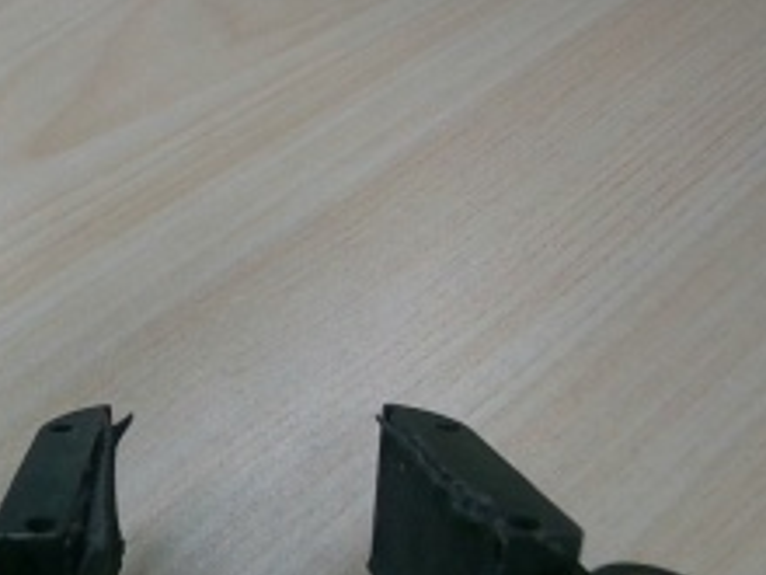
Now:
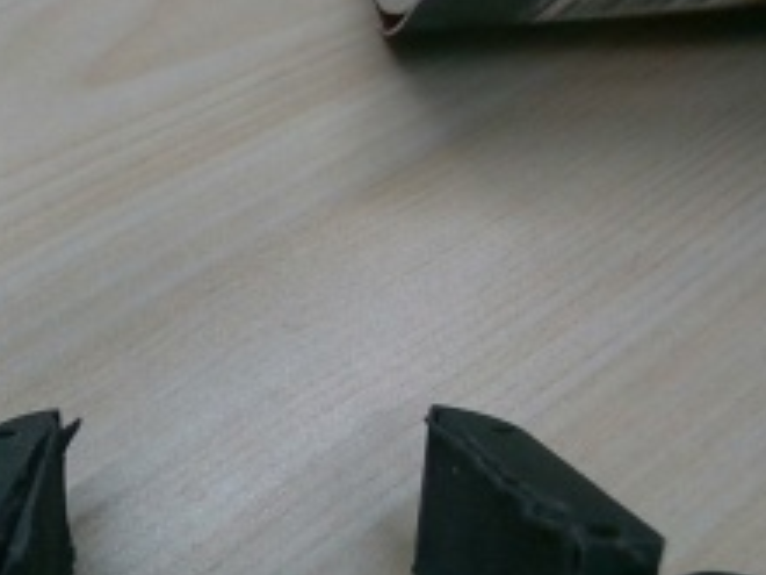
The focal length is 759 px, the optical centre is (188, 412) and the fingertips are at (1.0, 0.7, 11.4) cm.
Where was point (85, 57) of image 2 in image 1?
[30, 131]
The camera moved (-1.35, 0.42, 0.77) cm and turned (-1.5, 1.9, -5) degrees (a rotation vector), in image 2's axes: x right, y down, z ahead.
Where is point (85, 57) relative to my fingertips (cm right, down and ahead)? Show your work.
In image 1: (30, 131)
Lens distortion: small
Without the rotation = (30, 131) rotated by (1.5, -1.9, 5) degrees = (28, 92)
Parallax in x = 28 − 85 = -57 px
Pixels from centre = 28 − 188 = -160 px
Depth = (focal length × move right − pixels from centre × move ahead) / parallax = (759 × (-1.35) − (-160) × 0.77) / (-57) = (-1024.65 − (-123.2)) / (-57) = -901.45 / (-57) = 15.8 cm
Right of the camera = (x − centre x) × depth / focal length = (85 − 188) × 15.8 / 759 = -2.1 cm
Down from the camera = (y − centre y) × depth / focal length = (57 − 412) × 15.8 / 759 = -7.4 cm
Offset = (right, down, depth) − fingertips = (-2.1, -7.4, 15.8) − (1.0, 0.7, 11.4) = (-3.1, -8.1, 4.4) cm
Between the fingers? no
